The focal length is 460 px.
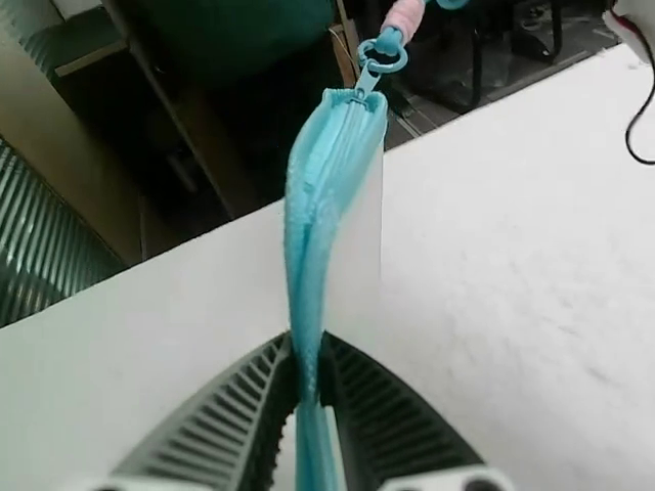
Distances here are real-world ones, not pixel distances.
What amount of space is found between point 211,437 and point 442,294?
0.372 metres

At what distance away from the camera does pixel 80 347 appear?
562 mm

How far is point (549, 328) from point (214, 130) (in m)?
1.205

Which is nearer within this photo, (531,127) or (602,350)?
(602,350)

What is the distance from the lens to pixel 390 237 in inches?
20.05

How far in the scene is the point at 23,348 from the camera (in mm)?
601

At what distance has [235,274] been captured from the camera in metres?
0.552

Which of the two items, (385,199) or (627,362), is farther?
(385,199)

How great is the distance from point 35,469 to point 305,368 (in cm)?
47.4

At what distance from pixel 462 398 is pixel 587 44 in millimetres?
2094

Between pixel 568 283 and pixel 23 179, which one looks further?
pixel 23 179

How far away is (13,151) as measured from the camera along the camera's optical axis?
108.5 centimetres

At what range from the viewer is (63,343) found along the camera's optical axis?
1.900 feet

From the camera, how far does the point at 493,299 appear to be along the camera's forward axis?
0.415 metres

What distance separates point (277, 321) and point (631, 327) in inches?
12.22

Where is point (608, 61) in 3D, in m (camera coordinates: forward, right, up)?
(0.590, 0.359, 0.235)

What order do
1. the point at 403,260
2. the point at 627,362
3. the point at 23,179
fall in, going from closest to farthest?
the point at 627,362
the point at 403,260
the point at 23,179

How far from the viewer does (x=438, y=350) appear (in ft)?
1.309

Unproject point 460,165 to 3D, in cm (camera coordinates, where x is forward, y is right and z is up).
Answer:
(55.4, 15.9, 9.7)

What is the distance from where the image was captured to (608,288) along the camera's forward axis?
1.261 ft

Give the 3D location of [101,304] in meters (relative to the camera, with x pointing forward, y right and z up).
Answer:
(0.605, -0.293, -0.076)

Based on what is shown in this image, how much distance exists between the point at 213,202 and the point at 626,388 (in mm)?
1820

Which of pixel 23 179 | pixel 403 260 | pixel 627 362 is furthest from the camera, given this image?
pixel 23 179
